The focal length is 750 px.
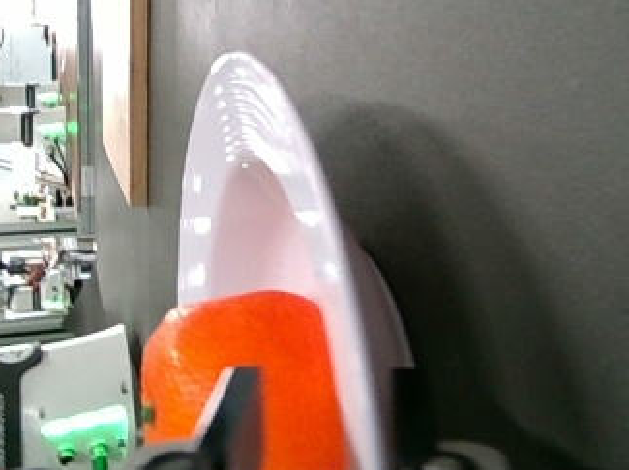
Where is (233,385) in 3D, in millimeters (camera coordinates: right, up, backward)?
(-16, -30, -155)

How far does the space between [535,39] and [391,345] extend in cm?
8.3

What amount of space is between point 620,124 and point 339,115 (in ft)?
0.41

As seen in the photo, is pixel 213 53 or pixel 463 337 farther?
pixel 213 53

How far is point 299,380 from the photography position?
205 mm

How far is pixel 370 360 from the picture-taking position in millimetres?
142

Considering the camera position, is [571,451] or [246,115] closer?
[571,451]

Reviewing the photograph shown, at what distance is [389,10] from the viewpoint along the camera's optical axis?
0.656ft

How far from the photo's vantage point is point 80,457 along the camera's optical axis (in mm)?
766

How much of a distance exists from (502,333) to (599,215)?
0.134ft

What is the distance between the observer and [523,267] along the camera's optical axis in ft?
0.49

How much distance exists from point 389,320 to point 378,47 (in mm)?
76

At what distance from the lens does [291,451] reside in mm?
204

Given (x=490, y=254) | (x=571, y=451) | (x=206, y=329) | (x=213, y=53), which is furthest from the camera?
(x=213, y=53)

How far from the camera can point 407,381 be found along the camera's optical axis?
0.15 m

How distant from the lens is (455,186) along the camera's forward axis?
6.80 inches

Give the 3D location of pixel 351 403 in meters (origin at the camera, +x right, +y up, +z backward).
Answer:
(0.007, -0.031, -0.142)

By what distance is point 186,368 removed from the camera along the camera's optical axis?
0.21 meters

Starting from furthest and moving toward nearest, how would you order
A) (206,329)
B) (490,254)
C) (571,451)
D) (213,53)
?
(213,53), (206,329), (490,254), (571,451)

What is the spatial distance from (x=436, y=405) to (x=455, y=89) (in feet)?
0.26

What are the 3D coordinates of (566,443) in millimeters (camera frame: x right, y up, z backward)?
(47, -39, -143)

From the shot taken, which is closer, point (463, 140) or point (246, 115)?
point (463, 140)

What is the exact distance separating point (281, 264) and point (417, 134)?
92 mm
